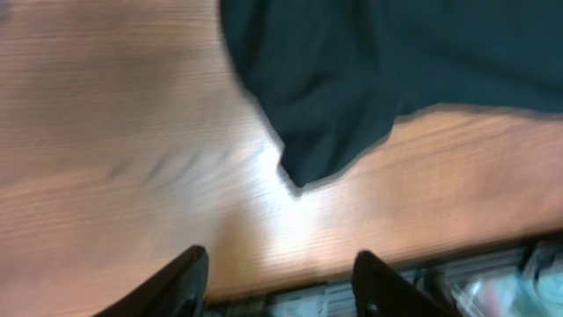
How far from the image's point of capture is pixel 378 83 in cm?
27.9

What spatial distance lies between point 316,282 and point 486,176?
10.24 inches

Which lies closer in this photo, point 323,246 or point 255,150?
point 255,150

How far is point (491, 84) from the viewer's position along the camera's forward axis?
299 mm

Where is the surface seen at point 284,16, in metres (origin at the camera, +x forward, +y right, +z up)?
(0.239, 0.001, 0.120)

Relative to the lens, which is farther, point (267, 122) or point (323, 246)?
point (323, 246)

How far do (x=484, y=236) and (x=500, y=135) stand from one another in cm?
16.5

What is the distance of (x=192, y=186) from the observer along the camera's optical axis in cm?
29.8

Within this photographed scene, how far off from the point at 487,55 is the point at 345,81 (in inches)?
5.90

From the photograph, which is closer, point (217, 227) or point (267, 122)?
point (267, 122)

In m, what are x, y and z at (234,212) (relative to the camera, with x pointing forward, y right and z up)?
(0.322, -0.055, -0.060)

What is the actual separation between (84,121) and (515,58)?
422mm

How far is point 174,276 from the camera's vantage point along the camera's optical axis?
0.227ft

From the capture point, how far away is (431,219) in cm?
37.7

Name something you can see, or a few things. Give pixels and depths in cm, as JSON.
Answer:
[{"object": "black sleeve", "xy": [325, 141], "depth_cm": 29.9}]

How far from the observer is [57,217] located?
29.1 cm

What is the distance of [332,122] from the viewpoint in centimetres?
29.0

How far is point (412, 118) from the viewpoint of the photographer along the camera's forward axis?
30.2 centimetres
